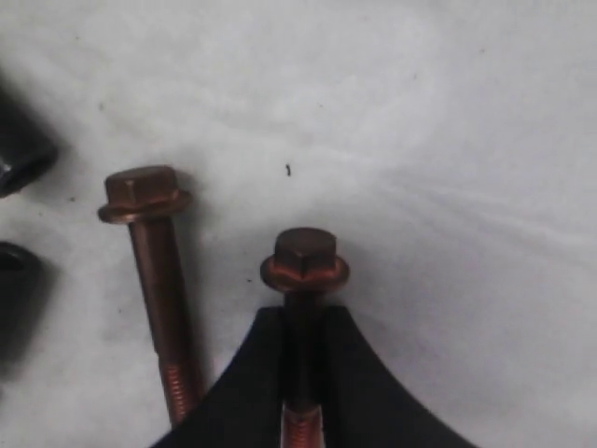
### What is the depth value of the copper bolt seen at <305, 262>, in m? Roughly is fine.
Approximately 0.10 m.

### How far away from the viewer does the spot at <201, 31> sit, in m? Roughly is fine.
Approximately 0.10 m.

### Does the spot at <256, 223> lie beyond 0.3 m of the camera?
Nope.

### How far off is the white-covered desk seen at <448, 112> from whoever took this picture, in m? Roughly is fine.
Approximately 0.11 m.

